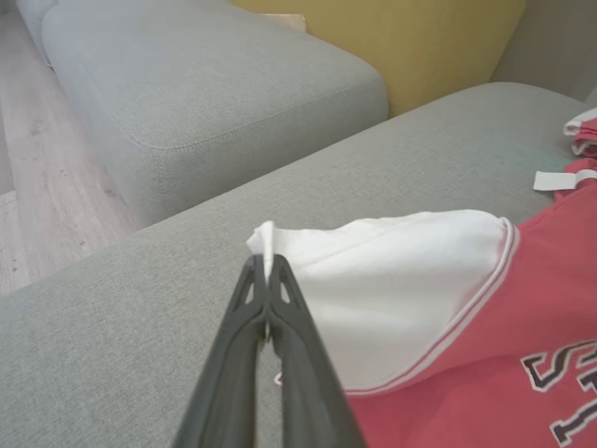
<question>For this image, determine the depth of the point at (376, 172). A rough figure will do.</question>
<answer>0.36 m</answer>
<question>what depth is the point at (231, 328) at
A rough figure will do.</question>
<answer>0.07 m</answer>
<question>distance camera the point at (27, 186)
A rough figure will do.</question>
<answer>0.83 m</answer>
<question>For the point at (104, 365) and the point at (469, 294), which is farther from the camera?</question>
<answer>the point at (104, 365)</answer>
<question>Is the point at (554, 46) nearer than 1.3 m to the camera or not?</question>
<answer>yep</answer>
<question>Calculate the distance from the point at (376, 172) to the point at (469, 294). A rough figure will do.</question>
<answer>0.22 m</answer>
